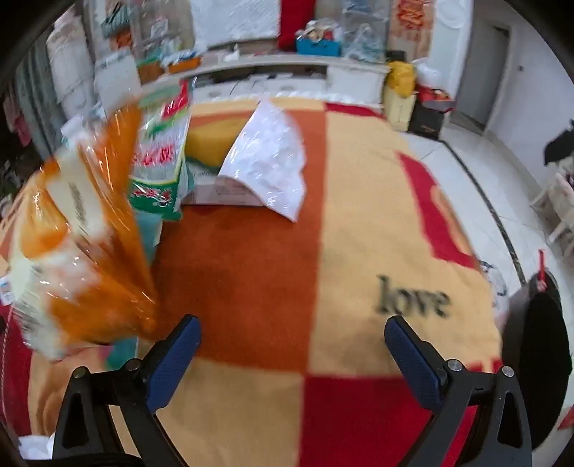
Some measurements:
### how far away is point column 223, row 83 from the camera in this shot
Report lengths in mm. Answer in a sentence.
From the lens, point column 223, row 83 is about 1208 mm away.

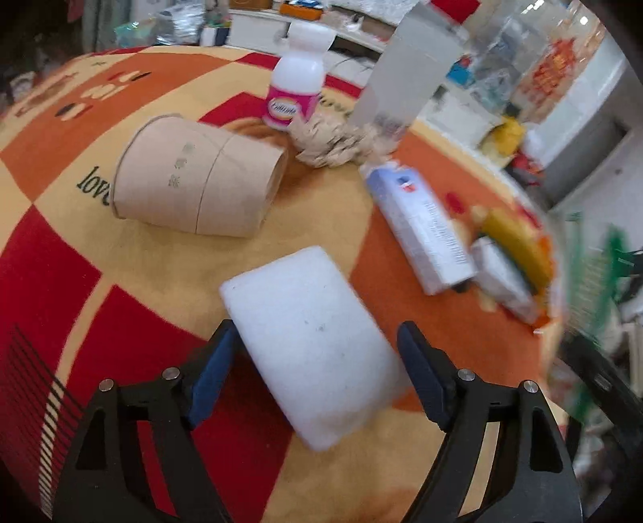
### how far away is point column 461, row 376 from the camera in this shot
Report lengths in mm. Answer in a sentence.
From the lens, point column 461, row 376 is about 70 mm away.

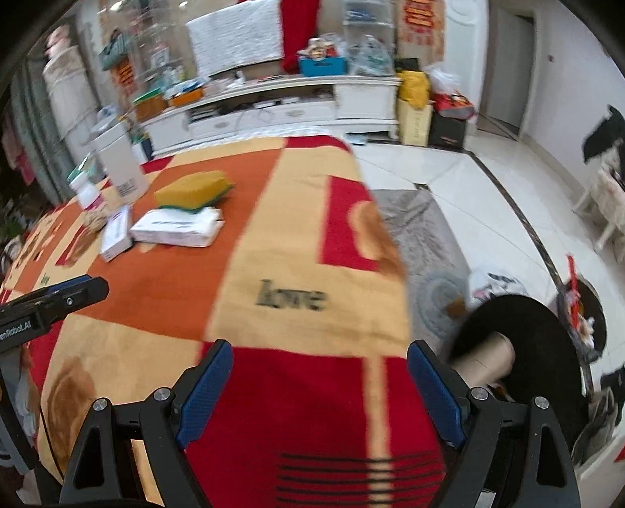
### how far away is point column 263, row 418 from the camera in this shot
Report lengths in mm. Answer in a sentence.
From the lens, point column 263, row 418 is about 133 mm away.

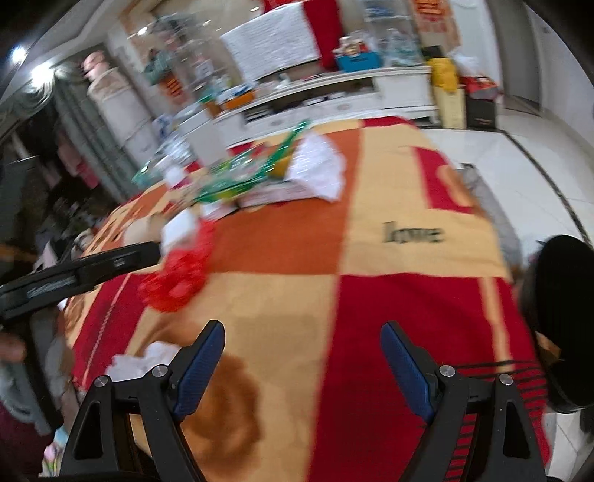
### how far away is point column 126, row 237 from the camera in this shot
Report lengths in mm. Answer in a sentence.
From the lens, point column 126, row 237 is about 345 mm away.

